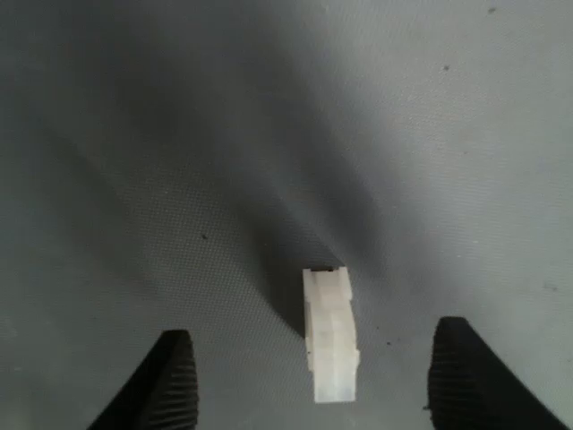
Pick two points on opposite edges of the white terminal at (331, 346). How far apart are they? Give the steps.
Actual size ≈ 3.2 cm
Endpoints: (323, 271), (338, 401)
Apparent size = √((338 - 323)² + (401 - 271)²) = 131 px
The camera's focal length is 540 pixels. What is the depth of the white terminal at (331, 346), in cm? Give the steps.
Depth = focal length × actual size / apparent size = 540 × 3.2 / 131 = 13.2 cm
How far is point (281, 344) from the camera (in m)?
0.154
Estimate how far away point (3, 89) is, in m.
0.122
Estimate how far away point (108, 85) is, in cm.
12.2
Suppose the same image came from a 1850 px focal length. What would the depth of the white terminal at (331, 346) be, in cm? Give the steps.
Depth = focal length × actual size / apparent size = 1850 × 3.2 / 131 = 45.2 cm
